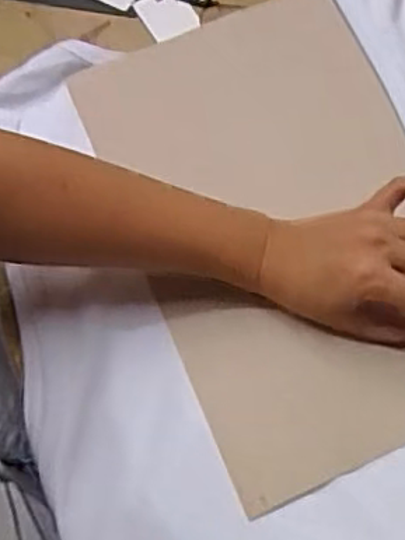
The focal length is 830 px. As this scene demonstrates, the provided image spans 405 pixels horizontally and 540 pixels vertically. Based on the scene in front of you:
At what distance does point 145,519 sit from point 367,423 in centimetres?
12.8

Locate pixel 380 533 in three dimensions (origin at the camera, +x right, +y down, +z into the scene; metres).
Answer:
(0.091, 0.134, 0.431)

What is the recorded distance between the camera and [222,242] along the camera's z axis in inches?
18.34

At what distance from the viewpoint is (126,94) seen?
23.13 inches

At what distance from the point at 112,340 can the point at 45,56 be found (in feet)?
0.717

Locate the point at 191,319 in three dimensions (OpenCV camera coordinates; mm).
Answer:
(-6, 28, 496)

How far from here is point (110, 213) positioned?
456mm

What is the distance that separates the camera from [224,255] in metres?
0.467

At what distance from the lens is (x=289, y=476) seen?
1.472 feet

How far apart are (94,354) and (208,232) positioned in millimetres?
98

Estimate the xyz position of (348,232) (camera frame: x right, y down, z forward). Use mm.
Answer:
(80, -21, 451)

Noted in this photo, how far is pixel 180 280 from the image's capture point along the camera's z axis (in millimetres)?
499

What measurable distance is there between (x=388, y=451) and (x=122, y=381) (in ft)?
0.499

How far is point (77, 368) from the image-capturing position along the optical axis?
48.9 centimetres

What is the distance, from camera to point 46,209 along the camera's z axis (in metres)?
0.444

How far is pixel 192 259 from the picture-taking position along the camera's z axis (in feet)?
1.533
